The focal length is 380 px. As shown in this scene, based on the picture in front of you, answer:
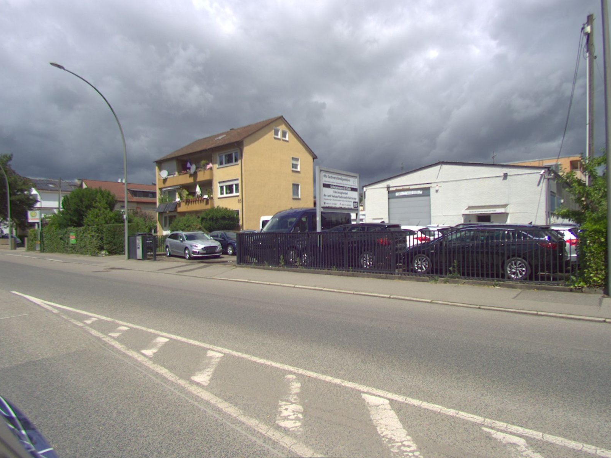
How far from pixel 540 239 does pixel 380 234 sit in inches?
166

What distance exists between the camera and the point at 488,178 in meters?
28.6

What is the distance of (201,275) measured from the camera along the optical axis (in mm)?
14434

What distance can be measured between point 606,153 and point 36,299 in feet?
45.9

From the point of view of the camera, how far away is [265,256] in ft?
48.8

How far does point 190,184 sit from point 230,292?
104 feet

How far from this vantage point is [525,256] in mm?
9835

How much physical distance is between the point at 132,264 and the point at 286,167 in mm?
20879

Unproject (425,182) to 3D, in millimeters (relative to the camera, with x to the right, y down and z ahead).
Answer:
(10184, -3804, 31882)

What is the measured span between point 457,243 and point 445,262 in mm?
607

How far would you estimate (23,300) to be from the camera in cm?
897

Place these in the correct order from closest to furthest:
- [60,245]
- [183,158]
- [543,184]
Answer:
1. [543,184]
2. [60,245]
3. [183,158]

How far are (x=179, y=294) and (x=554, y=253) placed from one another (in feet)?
29.8

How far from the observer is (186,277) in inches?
562

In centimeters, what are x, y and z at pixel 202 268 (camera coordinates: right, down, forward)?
(-440, 164, 1657)

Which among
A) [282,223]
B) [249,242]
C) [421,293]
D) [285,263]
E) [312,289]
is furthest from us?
[282,223]

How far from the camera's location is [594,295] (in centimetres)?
794

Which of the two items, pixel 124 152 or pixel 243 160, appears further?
pixel 243 160

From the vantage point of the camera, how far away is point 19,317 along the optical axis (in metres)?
7.02

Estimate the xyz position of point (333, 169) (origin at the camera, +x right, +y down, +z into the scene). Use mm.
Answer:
(1083, -2201, 14436)

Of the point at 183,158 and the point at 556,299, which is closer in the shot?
the point at 556,299

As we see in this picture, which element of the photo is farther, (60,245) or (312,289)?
(60,245)

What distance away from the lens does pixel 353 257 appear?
12.1m
